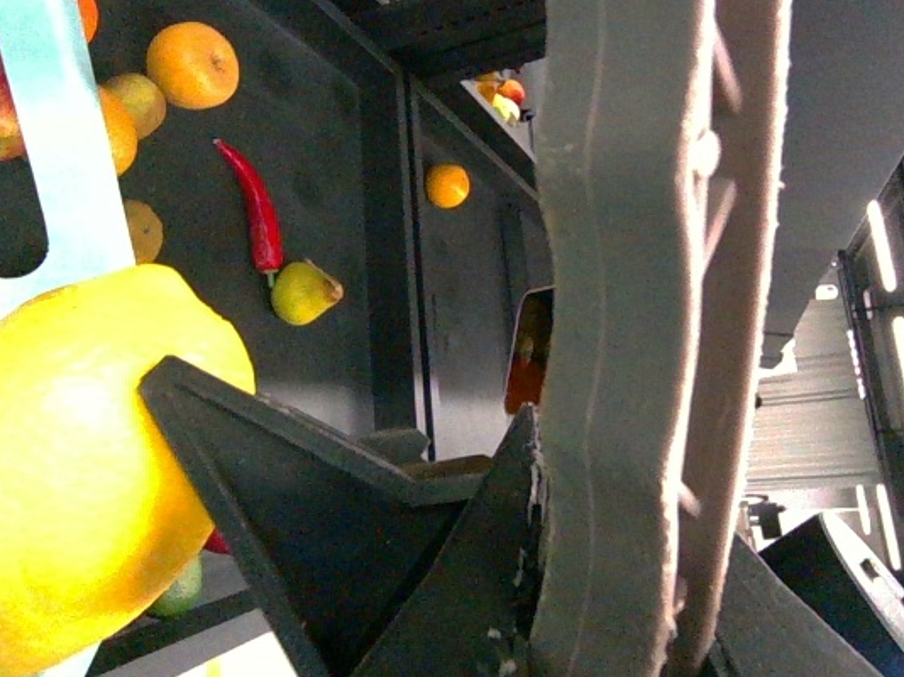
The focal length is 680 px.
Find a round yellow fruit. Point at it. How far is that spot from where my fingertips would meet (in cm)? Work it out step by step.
Where the fingertips would meet: at (569, 427), depth ≈ 10.2 cm
Round yellow fruit: at (88, 517), depth ≈ 12.1 cm
Forward = object depth − fingertip depth = 12.1 − 10.2 = 1.9 cm
Right of the fingertips ≈ -8.5 cm
Down from the fingertips ≈ 2.1 cm
Straight-line distance = √(forward² + right² + down²) = √(1.9² + (-8.5)² + 2.1²) = 9.0 cm
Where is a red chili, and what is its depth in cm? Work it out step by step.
Position in the image: (264, 232)
Edges: (235, 150), (275, 270)
Size in the image = √((275 − 235)² + (270 − 150)²) = 126 px
Physical size ≈ 13.6 cm
Depth = focal length × physical size ÷ size in the image = 680 × 13.6 ÷ 126 = 73.4 cm
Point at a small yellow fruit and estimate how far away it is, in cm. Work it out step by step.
Position in the image: (305, 291)
Edges: (279, 316), (322, 273)
Size in the image = √((322 − 279)² + (316 − 273)²) = 61 px
Physical size ≈ 6.7 cm
Depth = focal length × physical size ÷ size in the image = 680 × 6.7 ÷ 61 = 74.7 cm
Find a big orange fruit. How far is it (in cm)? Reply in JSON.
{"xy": [193, 63], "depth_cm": 62.4}
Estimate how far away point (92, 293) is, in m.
0.14
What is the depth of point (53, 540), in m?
0.12
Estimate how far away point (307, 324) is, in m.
0.81
